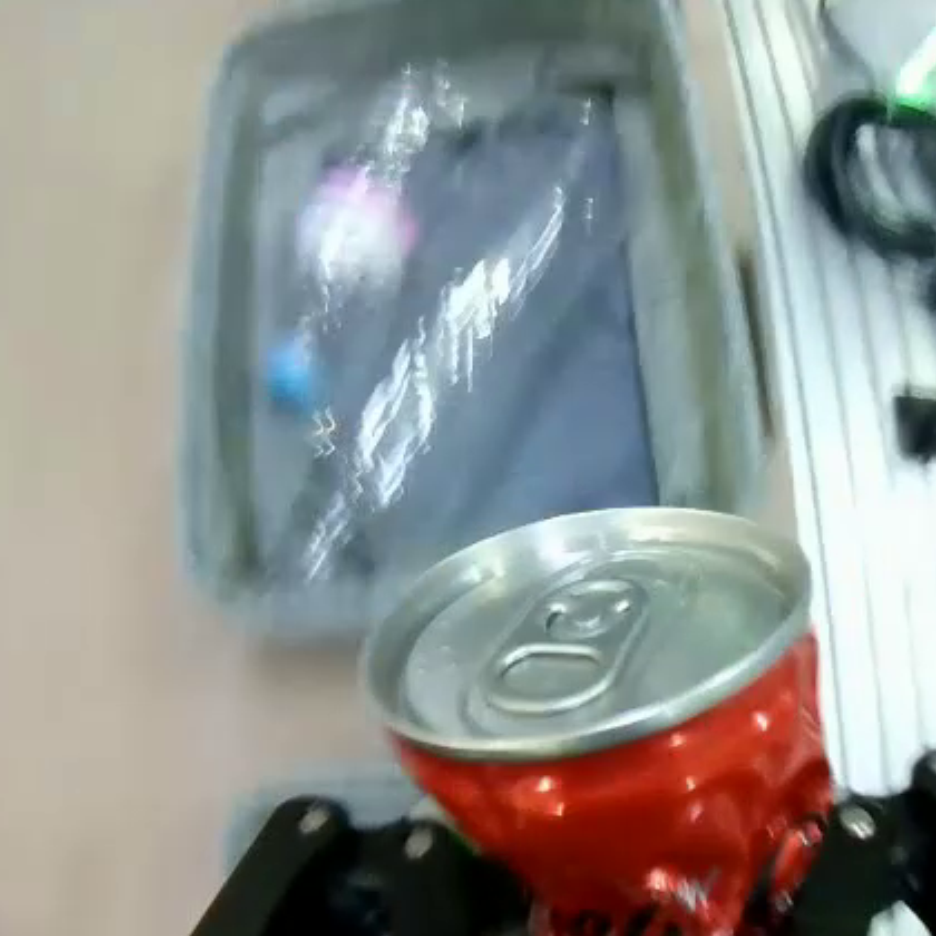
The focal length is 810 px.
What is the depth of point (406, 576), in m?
0.34
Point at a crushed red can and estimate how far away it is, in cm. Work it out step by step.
Pixel: (591, 680)
Endpoints: (415, 776), (821, 734)
Apparent span = √((821 - 415)² + (776 - 734)²) = 408 px
Physical span ≈ 5.8 cm
Distance from the camera = focal length · physical span / apparent span = 810 · 5.8 / 408 = 11.5 cm
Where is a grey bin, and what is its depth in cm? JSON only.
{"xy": [315, 61], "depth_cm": 36.5}
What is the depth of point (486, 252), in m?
0.39
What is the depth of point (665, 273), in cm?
38.5
